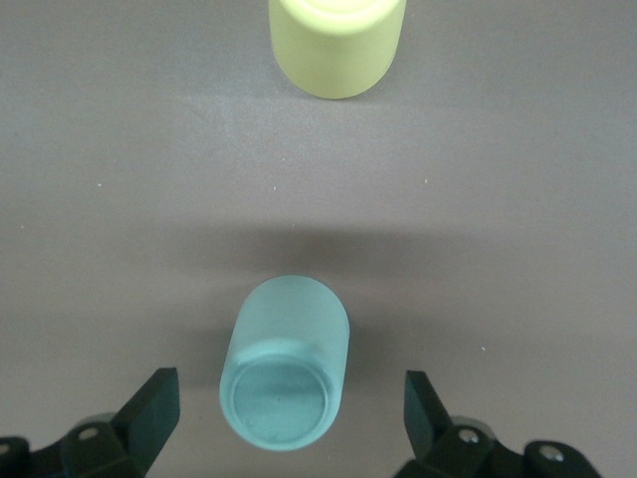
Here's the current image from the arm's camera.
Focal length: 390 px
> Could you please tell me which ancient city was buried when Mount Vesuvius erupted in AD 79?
Pompeii
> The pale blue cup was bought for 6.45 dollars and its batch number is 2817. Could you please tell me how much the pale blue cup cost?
The pale blue cup cost 6.45 dollars.
> Would you say the green cup seen at (286,378) lies more than 5 inches from where the camera is?
Yes.
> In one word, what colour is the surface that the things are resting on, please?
Grey
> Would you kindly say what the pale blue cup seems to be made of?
Plastic, by the look
> Guess how far the yellow cup seen at (336,45) is from the lens. Tell me briefly.
Around 6.5 inches.
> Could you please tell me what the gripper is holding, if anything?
Nothing at all
